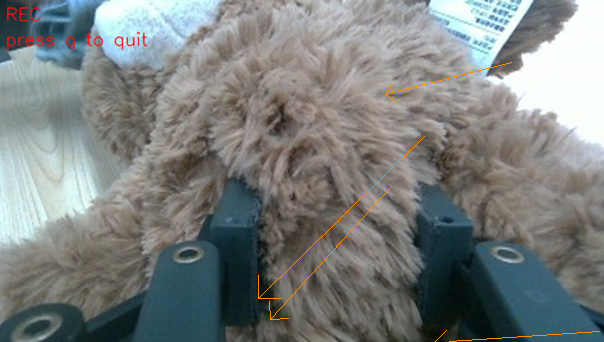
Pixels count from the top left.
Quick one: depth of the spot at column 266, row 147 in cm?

about 8.0 centimetres

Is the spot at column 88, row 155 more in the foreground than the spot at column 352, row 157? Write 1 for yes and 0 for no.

0

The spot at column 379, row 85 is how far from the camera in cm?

about 8.8 centimetres

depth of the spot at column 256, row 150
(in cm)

about 8.1 centimetres

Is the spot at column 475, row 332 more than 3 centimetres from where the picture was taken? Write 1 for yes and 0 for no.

1

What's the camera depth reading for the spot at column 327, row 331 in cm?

about 7.6 centimetres

